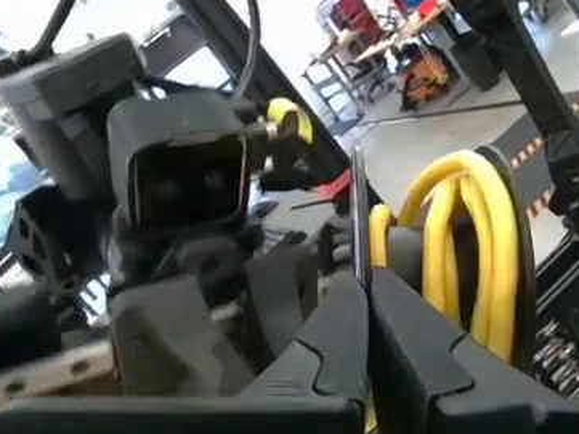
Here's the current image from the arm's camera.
Q1. Need depth of the point at (411, 428) from the camera. (in centimetres) Roughly is fine.
A1. Roughly 7 cm from the viewpoint.

Q2. Need depth of the point at (44, 140) from the camera. (in centimetres) Roughly is fine.
A2. Roughly 24 cm from the viewpoint.

Q3. Need depth of the point at (29, 61) from the camera. (in centimetres) Roughly is fine.
A3. Roughly 24 cm from the viewpoint.

Q4. Need depth of the point at (92, 217) from the camera. (in centimetres) Roughly is fine.
A4. Roughly 29 cm from the viewpoint.

Q5. Need depth of the point at (344, 332) from the camera. (in centimetres) Roughly is fine.
A5. Roughly 7 cm from the viewpoint.

Q6. Need depth of the point at (74, 128) from the camera. (in centimetres) Roughly is fine.
A6. Roughly 24 cm from the viewpoint.

